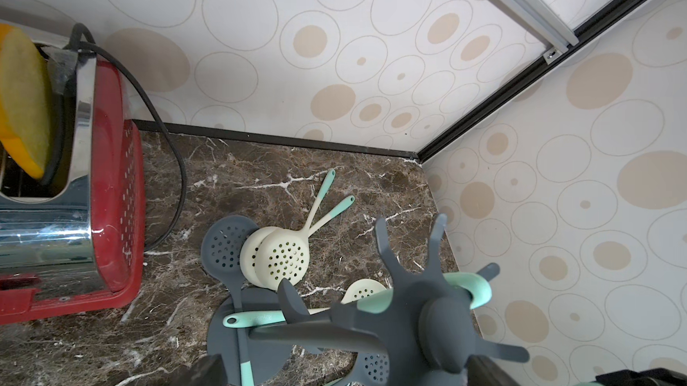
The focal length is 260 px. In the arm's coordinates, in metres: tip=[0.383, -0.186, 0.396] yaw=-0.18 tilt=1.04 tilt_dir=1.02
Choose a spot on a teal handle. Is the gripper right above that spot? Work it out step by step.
Teal handle: at (246, 372)
Spot straight below the gripper: (208, 362)
Error right in the picture ≈ 0.054 m
Error up in the picture ≈ -0.013 m
Picture right, in the arm's axes = (cos(yaw), sin(yaw)) = (cos(-0.18), sin(-0.18)) = (0.984, -0.179)
Picture up, in the arm's axes = (-sin(yaw), cos(yaw)) = (0.179, 0.984)
Move = error right × picture right + error up × picture up = 0.054 × (0.984, -0.179) + (-0.013) × (0.179, 0.984) = (0.051, -0.022) m
New position = tip + move = (0.383, -0.186) + (0.051, -0.022) = (0.434, -0.208) m
Length of the move = √(0.051² + (-0.022)²) = 0.056 m
Lined up (within 0.02 m)? 0.056 ≥ 0.02, so no
